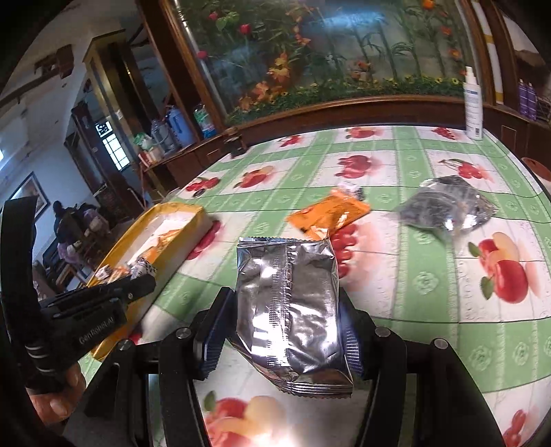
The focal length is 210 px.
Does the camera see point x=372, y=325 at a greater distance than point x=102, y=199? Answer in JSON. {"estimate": false}
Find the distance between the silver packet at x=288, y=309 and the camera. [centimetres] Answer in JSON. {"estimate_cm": 10.1}
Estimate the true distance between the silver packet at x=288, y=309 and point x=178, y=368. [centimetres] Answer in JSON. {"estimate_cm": 6.0}
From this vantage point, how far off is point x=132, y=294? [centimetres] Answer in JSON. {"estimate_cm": 15.1}
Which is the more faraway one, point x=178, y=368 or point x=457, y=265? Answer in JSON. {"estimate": "point x=457, y=265"}
